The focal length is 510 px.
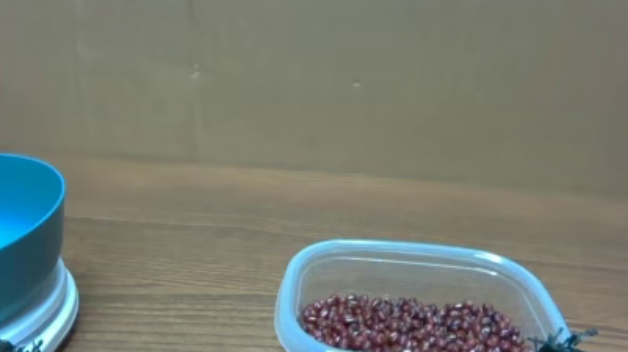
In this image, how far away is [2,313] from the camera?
28.4 centimetres

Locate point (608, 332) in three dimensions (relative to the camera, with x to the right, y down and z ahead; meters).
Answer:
(0.219, 0.117, 0.389)

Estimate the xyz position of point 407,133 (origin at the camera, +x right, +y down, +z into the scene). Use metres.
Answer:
(0.111, -0.050, 0.614)

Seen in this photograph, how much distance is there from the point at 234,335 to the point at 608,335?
0.28 metres

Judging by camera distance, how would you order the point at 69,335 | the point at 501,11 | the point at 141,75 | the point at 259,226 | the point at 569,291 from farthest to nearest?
the point at 141,75
the point at 501,11
the point at 259,226
the point at 569,291
the point at 69,335

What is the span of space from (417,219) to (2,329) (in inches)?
15.10

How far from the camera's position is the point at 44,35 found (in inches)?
23.25

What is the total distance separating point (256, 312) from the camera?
0.39m

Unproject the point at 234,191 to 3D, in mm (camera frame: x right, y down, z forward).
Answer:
(-91, 18, 570)

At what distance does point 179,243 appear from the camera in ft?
1.53

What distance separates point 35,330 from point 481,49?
1.657 ft

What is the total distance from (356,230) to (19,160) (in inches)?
11.97

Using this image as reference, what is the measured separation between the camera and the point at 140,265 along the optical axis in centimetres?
43.1

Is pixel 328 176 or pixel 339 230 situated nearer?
pixel 339 230

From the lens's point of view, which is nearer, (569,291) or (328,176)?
(569,291)

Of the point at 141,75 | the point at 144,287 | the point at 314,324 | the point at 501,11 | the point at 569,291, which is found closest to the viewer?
the point at 314,324

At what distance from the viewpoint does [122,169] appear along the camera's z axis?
0.61 metres

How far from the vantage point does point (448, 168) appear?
2.060 ft

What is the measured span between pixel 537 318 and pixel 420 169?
33.8 cm

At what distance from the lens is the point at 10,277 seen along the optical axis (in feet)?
0.91

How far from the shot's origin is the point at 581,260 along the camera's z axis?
479 mm

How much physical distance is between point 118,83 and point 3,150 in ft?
0.65
